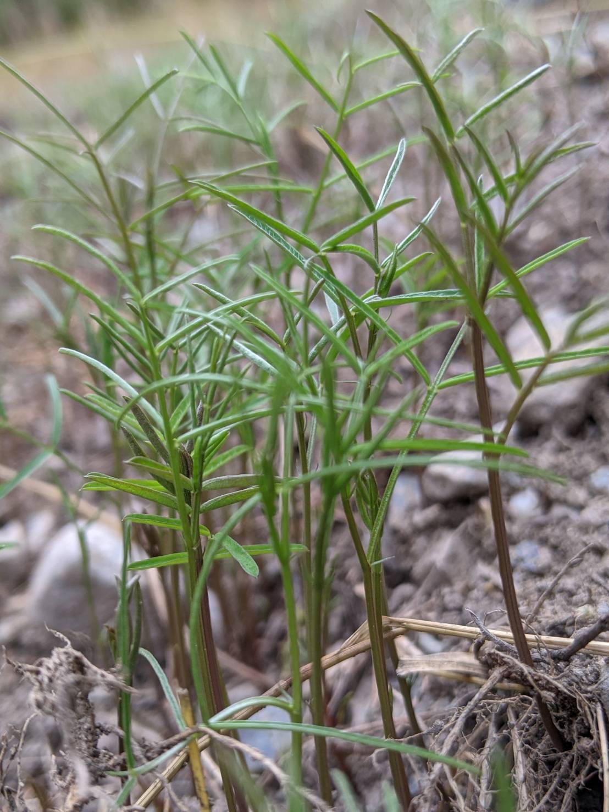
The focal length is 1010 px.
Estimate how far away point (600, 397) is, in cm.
36.7
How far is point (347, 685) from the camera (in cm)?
33.2
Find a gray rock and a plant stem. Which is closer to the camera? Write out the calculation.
Gray rock: pixel (70, 580), depth ~ 40.9 cm
Plant stem: pixel (503, 532), depth ~ 21.5 cm
Depths: 21.5 < 40.9
Answer: plant stem
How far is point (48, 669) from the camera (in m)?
0.23
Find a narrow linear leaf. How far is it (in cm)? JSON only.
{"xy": [217, 556], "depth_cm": 22.9}
